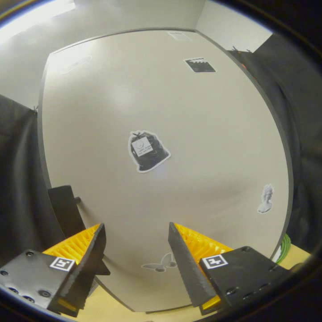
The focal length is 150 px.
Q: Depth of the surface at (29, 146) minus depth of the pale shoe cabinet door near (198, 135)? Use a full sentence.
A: The range offset of the surface at (29, 146) beyond the pale shoe cabinet door near (198, 135) is 13.4 in.
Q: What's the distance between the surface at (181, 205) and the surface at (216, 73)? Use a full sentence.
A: Between the surface at (181, 205) and the surface at (216, 73), the distance is 8.5 in.
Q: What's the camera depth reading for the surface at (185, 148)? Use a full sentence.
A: In camera coordinates, the surface at (185, 148) has a depth of 6.1 in.
